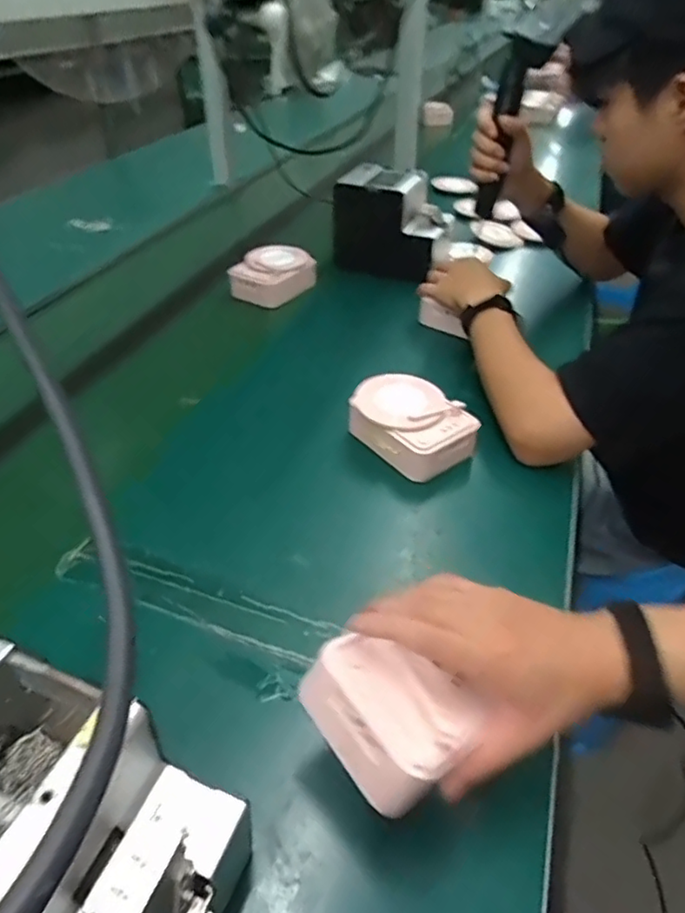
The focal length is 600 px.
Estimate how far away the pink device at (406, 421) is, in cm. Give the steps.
Opposite edges: (362, 381), (463, 461)
True size ~ 14.8 cm
Size in pixels = sqrt((463 - 362)**2 + (461 - 381)**2) = 129 px
Depth = focal length * true size / size in pixels = 600 * 14.8 / 129 = 68.8 cm
